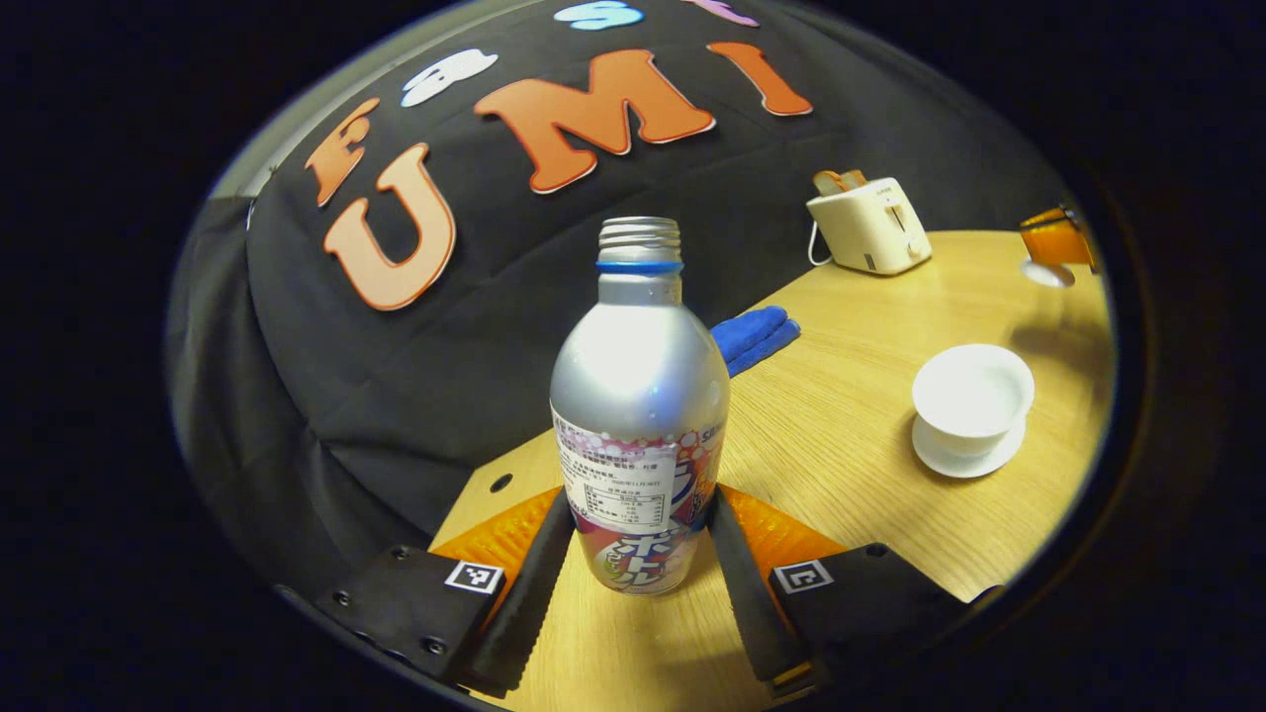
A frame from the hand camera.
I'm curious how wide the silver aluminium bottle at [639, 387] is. Around 5.4 cm
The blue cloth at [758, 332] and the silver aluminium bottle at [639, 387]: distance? Around 32.3 cm
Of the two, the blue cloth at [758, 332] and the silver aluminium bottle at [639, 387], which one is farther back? The blue cloth
